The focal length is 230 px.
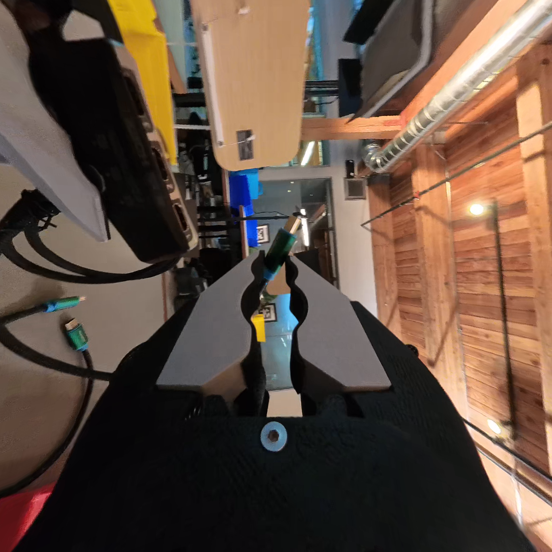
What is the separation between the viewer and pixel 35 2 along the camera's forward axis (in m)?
0.106

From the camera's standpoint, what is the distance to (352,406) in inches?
2.41

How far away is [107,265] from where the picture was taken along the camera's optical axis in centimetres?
36.7

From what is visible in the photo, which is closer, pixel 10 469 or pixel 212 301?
pixel 212 301

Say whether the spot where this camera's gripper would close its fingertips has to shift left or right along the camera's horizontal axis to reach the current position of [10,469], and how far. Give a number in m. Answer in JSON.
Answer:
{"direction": "left", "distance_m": 0.239}

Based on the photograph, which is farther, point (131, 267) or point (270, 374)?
point (270, 374)

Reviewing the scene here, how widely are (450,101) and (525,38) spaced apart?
1.722 feet

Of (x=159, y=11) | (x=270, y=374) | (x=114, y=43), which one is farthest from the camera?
(x=270, y=374)

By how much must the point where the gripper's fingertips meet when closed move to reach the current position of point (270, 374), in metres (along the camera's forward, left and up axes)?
(3.964, 0.099, -1.759)

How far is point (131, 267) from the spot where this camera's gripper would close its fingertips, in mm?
392

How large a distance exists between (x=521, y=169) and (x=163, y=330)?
3.255m

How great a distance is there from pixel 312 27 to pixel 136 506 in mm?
6260

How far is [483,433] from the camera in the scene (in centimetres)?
207.4

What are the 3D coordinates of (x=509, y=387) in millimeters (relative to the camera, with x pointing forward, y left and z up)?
(2344, -2367, -1125)

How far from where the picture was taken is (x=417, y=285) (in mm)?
3635

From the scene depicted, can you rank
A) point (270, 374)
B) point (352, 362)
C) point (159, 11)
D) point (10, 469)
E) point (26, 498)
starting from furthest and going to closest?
1. point (270, 374)
2. point (159, 11)
3. point (10, 469)
4. point (26, 498)
5. point (352, 362)

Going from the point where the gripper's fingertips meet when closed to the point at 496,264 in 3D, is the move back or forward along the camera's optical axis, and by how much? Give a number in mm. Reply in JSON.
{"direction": "forward", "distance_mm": 2273}

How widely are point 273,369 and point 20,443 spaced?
4.186 metres

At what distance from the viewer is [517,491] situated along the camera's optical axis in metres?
2.358

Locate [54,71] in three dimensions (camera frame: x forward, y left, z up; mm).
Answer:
(95, 91, 84)

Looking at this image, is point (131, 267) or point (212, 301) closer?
point (212, 301)

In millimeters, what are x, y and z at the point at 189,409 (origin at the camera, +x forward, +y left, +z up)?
(59, 22, -34)

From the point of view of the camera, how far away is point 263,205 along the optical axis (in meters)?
4.222

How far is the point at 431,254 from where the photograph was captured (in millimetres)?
2920

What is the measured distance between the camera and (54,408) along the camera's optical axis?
0.843 feet

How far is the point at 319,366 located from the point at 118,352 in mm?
423

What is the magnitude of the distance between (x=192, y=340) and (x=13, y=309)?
264 mm
